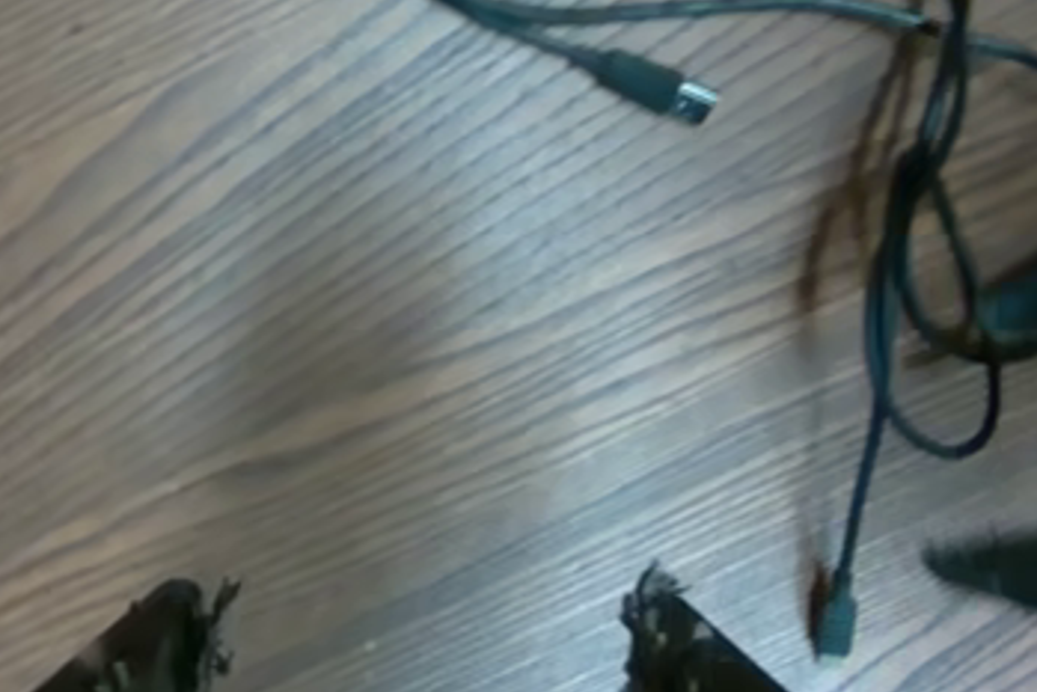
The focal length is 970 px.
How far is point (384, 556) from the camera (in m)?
0.34
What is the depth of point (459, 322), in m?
0.33
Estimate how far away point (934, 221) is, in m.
0.33
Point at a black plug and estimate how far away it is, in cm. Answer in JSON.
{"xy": [625, 72], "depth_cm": 32.2}
